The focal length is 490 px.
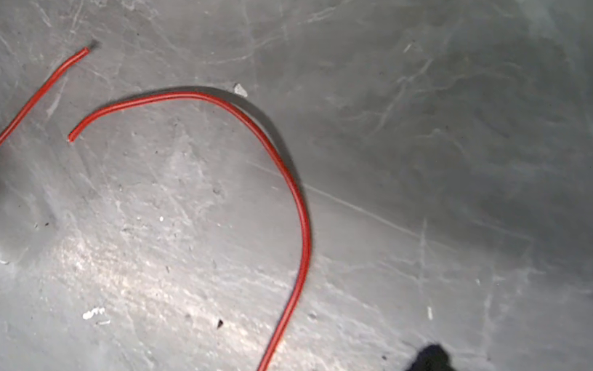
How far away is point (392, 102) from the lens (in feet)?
0.625

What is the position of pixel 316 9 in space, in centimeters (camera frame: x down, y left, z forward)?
(-6.3, -0.7, 18.9)

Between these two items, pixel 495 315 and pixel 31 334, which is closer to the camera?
pixel 495 315

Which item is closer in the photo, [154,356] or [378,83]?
[378,83]

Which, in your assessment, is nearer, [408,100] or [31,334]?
[408,100]

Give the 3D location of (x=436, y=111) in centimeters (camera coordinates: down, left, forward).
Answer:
(-2.6, -4.6, 18.9)

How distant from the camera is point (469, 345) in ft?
0.645

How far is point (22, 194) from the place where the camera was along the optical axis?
0.211m

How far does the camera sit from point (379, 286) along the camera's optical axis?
0.197 m

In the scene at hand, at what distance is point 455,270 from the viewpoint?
0.637ft

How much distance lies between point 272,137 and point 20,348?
151 mm

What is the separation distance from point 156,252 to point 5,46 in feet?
0.388

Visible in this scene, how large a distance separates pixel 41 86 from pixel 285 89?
0.113 m

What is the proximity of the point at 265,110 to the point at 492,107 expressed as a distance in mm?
76

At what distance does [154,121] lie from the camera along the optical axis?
200mm

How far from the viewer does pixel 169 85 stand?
0.650ft

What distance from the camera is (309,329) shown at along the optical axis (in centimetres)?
20.2

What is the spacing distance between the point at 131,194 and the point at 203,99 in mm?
50

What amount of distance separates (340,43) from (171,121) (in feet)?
0.239

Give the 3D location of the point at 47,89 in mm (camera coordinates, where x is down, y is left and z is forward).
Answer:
(-40, 114, 204)

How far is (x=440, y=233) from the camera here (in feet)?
0.634
